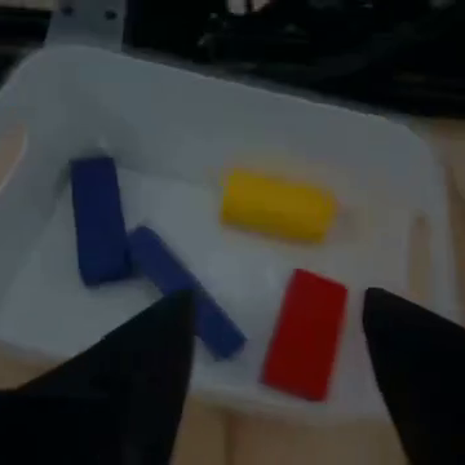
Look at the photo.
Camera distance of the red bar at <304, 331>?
210 millimetres
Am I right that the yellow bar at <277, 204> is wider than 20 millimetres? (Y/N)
Y
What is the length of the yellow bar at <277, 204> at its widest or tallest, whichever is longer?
62 millimetres
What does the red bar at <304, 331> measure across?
32 millimetres
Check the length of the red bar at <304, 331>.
62 millimetres
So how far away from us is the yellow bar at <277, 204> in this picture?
229 millimetres
